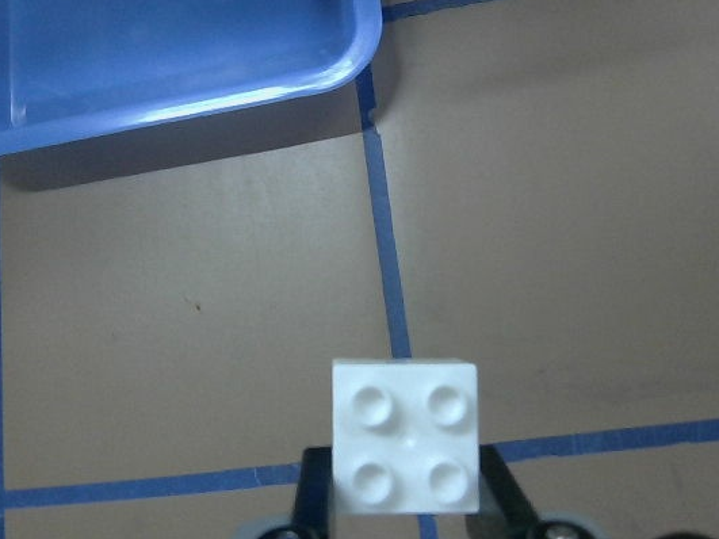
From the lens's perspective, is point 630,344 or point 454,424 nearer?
point 454,424

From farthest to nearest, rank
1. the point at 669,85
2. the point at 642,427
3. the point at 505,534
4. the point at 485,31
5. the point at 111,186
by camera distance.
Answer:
the point at 111,186 > the point at 485,31 > the point at 669,85 > the point at 642,427 > the point at 505,534

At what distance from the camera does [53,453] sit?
35.4 centimetres

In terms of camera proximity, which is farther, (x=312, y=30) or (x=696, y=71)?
(x=312, y=30)

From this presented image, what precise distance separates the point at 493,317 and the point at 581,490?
9.1cm

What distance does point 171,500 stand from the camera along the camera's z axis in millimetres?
337

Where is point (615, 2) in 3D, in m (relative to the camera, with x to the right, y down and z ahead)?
(0.136, -0.142, 0.332)

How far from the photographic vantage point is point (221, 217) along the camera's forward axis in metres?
0.356

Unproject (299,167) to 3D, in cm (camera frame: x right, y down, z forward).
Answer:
(-3.3, -5.7, 35.2)

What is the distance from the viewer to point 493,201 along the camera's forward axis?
0.329 meters

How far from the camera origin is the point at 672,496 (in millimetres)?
294

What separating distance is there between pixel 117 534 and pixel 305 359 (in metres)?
0.139

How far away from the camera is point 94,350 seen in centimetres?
35.9

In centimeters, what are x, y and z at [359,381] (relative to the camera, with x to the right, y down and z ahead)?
(0.0, 2.4, 13.7)

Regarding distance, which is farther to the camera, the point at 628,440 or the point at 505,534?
the point at 628,440

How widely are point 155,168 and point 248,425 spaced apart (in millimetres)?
158

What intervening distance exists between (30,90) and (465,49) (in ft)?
0.880

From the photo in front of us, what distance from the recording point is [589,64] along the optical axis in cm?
33.0

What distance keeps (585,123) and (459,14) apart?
0.093 metres

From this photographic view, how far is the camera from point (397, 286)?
1.088 ft

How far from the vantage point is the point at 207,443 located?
1.110 feet

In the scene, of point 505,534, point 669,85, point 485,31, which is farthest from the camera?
point 485,31

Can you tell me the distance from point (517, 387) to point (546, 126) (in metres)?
0.136
